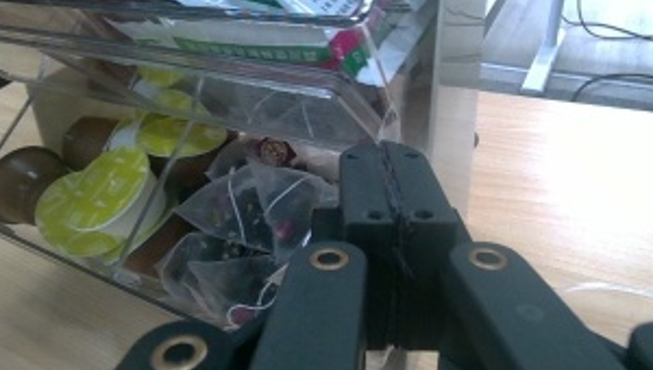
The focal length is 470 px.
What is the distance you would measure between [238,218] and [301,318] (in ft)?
0.668

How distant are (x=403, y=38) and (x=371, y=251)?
0.102 meters

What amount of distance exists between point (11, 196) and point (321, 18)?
0.248m

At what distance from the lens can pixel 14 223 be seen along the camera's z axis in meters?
0.286

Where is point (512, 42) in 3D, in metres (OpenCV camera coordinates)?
(0.733, -0.561, 1.806)

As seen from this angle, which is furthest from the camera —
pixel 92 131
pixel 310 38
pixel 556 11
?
pixel 556 11

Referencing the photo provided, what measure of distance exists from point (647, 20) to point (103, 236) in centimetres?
214.4

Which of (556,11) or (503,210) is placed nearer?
(503,210)

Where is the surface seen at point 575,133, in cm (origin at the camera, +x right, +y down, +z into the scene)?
(20.9, -4.3, 38.8)

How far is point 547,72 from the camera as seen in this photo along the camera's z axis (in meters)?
1.557

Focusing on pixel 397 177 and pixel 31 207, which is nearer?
pixel 397 177

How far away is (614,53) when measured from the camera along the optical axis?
5.440 feet

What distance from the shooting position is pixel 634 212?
317 mm

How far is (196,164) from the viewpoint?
272 millimetres

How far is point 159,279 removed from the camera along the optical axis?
258 millimetres

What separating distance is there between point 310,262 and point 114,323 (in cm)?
27.5

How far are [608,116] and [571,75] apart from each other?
136.4 cm

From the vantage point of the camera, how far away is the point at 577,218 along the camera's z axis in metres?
0.319

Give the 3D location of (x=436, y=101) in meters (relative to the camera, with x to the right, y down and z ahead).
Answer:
(0.042, -0.032, 0.178)

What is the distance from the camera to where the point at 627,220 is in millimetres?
313

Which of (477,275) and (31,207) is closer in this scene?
(477,275)

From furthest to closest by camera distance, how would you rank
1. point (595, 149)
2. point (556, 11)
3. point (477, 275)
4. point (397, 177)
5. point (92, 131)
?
point (556, 11) → point (595, 149) → point (92, 131) → point (397, 177) → point (477, 275)

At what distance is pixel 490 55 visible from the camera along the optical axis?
5.745ft
